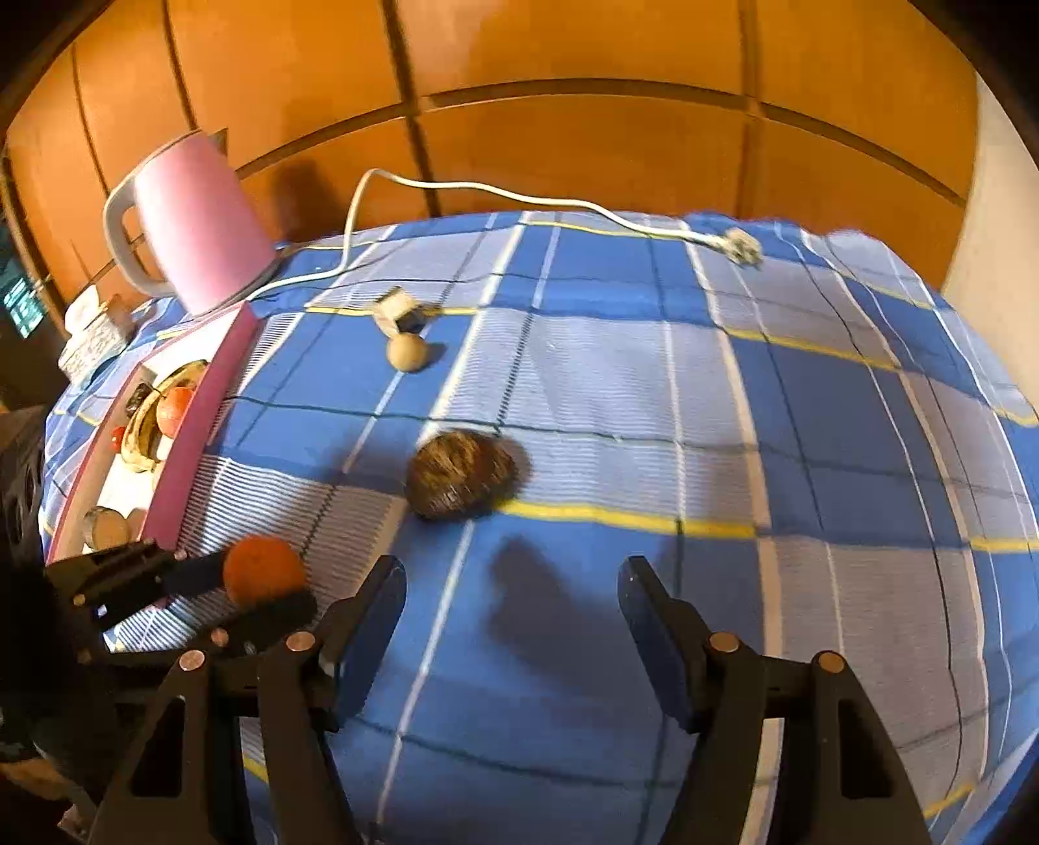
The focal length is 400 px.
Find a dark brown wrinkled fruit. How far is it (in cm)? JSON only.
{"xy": [460, 470], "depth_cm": 16.4}
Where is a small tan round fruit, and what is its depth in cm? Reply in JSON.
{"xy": [406, 350], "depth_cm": 23.5}
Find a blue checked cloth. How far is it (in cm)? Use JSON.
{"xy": [802, 435], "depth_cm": 18.1}
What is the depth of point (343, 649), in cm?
7.0
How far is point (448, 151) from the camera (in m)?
0.373
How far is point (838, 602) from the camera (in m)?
0.122
